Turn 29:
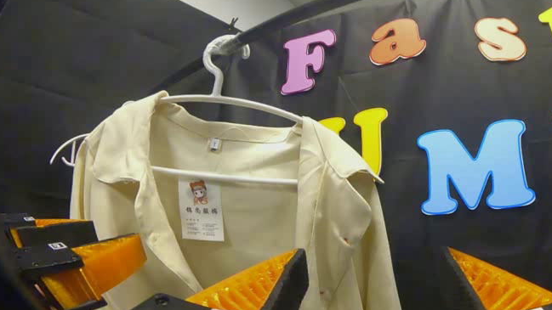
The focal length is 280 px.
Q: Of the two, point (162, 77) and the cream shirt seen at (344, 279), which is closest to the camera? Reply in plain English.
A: The cream shirt seen at (344, 279) is nearer the lens.
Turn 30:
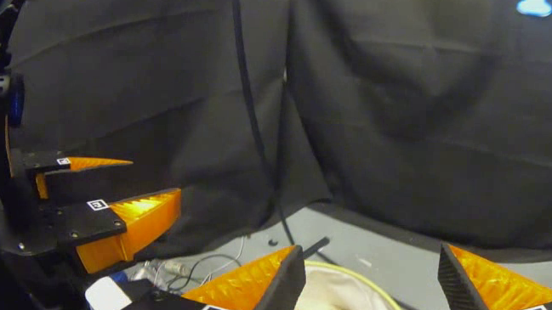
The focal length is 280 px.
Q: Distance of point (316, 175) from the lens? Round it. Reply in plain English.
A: About 124 centimetres.
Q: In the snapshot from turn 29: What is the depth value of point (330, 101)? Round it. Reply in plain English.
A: I'd say 102 centimetres.
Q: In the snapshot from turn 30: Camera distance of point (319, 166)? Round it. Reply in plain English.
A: Roughly 124 centimetres from the viewpoint.
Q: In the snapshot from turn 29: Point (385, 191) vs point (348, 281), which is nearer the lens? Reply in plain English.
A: point (348, 281)
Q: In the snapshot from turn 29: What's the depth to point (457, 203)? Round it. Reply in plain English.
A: Maybe 65 centimetres.
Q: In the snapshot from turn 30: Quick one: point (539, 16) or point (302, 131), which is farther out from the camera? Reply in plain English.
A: That's point (302, 131).
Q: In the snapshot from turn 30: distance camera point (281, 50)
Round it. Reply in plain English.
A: Its depth is about 106 centimetres.
